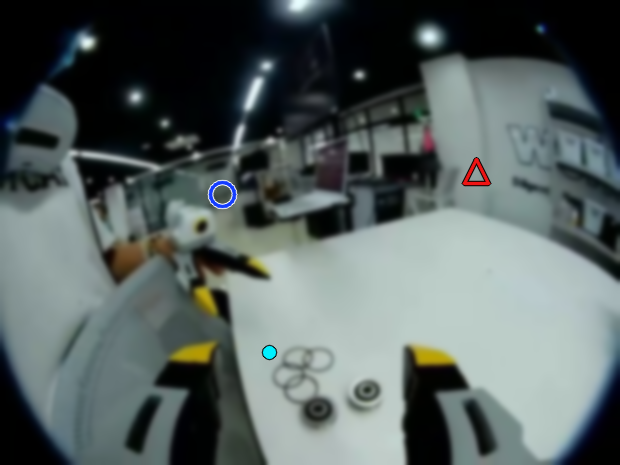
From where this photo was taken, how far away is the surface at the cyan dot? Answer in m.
0.28 m, roughly.
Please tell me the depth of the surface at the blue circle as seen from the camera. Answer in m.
It's about 4.79 m away.
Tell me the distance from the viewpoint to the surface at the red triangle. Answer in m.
The depth is 1.48 m.
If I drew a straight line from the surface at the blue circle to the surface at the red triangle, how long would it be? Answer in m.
approx 5.21 m
